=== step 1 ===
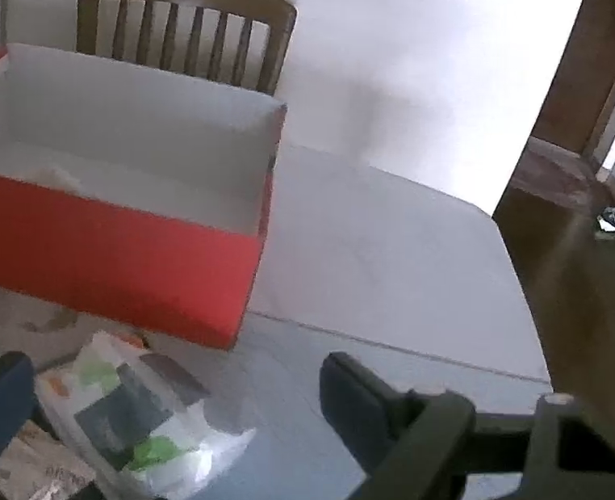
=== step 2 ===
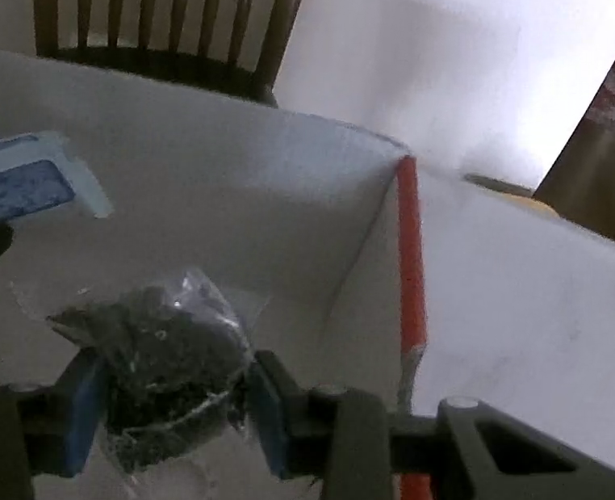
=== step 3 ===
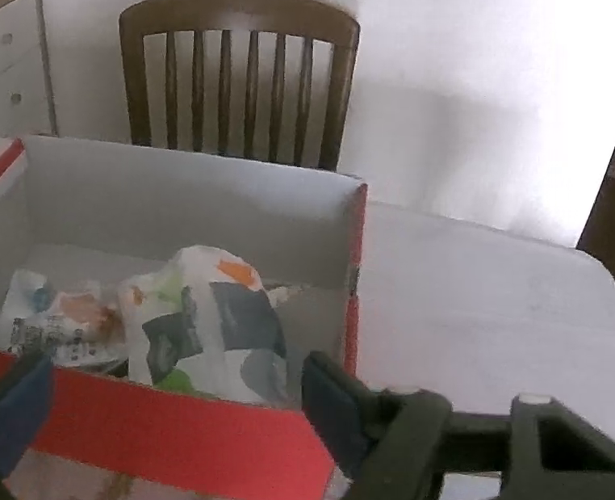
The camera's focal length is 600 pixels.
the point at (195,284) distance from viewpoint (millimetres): 343
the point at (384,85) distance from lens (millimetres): 1186
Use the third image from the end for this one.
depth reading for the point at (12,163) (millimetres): 529
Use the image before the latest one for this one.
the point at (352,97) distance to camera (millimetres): 1123
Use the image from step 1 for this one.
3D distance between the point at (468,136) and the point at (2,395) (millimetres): 1368
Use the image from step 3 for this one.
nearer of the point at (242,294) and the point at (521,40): point at (242,294)
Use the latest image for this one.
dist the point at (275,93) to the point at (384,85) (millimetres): 222
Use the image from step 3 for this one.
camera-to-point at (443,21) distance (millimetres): 1086
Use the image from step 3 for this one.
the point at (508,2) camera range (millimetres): 1042
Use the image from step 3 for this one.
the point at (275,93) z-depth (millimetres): 1174
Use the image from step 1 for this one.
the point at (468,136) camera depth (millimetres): 1363
